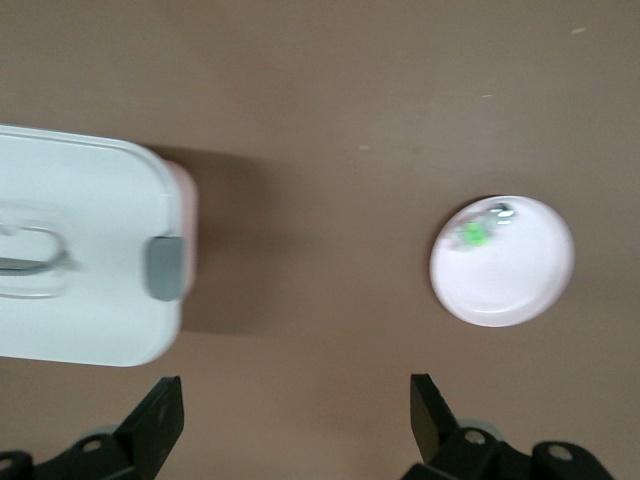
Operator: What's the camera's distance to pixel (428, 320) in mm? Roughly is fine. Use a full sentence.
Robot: The image puts pixel (428, 320) at a depth of 559 millimetres.
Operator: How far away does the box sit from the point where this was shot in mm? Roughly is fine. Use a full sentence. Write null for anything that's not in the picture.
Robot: The scene depth at the box is 389 millimetres.
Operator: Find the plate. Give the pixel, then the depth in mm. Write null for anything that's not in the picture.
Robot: (510, 280), 543 millimetres
